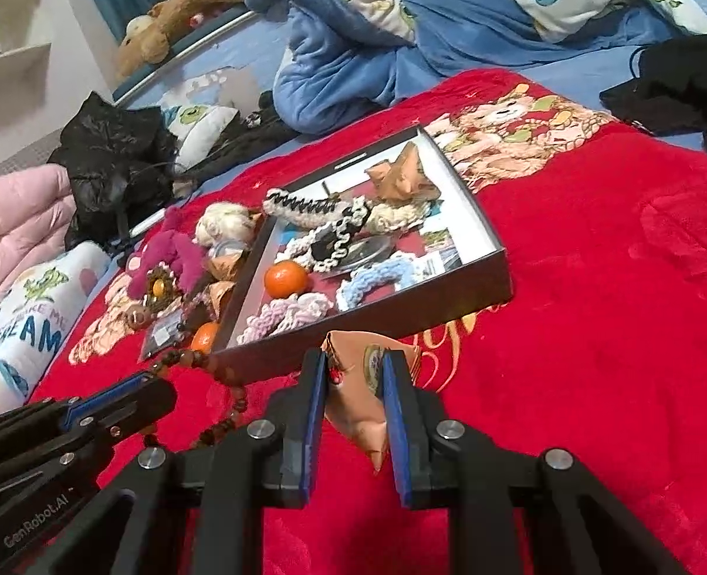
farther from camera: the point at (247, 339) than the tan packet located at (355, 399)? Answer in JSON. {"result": true}
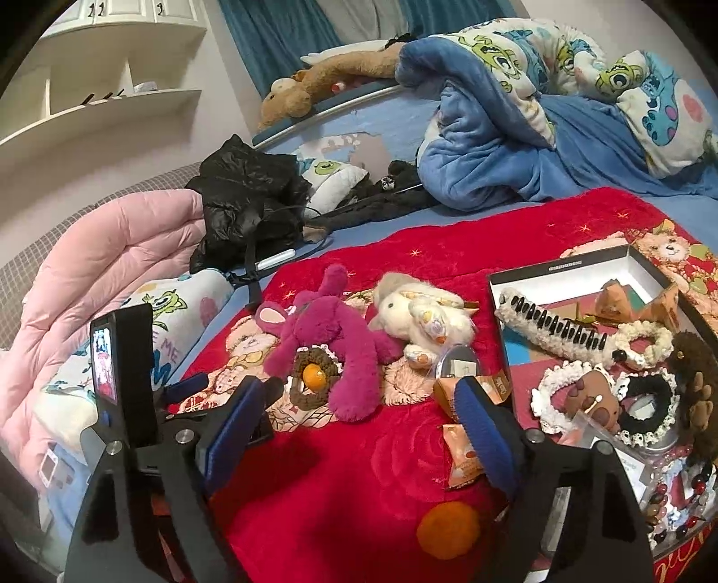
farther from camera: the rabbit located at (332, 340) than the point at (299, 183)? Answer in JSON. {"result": false}
